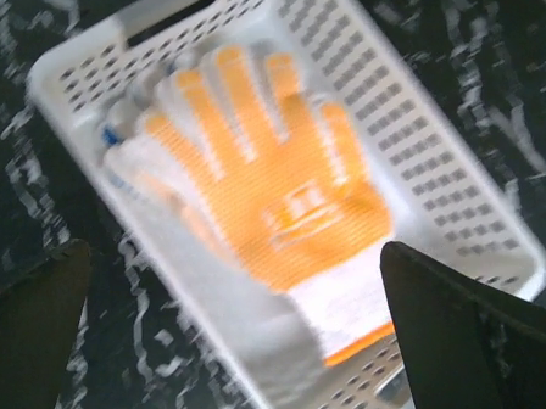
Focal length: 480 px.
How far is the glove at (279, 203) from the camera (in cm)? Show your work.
Actual size ≈ 13.2 cm
Opposite edges: (230, 259), (351, 125)
Size in pixels = √((351 - 230)² + (259 - 125)²) = 181 px
Distance = focal length × actual size / size in pixels = 480 × 13.2 / 181 = 35.0 cm
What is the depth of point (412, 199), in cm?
38.3
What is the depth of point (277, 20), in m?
0.38
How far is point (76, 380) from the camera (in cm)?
32.0
